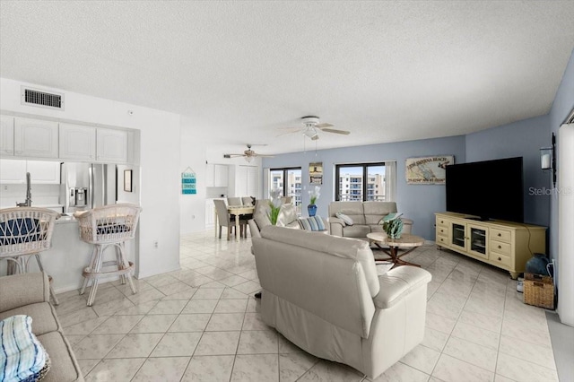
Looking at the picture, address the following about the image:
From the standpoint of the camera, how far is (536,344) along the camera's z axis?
229 centimetres

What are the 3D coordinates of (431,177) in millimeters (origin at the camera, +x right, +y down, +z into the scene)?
(3250, -312, 6102)

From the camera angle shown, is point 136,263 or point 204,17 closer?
point 204,17

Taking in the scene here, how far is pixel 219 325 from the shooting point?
2.57m

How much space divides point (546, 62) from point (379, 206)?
3.81 metres

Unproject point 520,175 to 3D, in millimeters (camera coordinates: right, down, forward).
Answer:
(3460, -232, 4027)

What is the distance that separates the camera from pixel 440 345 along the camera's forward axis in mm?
2266

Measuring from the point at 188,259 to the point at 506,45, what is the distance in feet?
16.3

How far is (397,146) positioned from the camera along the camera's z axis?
670 centimetres

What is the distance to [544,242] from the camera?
389 cm

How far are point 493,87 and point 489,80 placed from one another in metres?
0.28

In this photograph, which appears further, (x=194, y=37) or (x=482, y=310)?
(x=482, y=310)

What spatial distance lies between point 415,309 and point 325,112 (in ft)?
9.59

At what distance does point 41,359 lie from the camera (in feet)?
3.68

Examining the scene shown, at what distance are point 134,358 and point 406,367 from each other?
6.71ft

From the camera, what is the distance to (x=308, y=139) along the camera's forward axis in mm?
6543

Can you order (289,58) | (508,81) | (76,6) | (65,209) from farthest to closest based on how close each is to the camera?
(65,209) > (508,81) > (289,58) > (76,6)

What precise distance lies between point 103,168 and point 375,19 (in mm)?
3908

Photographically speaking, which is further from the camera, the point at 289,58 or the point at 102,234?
the point at 102,234

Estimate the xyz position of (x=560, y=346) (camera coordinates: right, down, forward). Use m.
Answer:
(2.29, 1.30, 2.28)

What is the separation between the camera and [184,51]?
226 cm

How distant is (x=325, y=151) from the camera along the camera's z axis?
822 cm

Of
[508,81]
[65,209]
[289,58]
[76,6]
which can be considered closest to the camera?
[76,6]
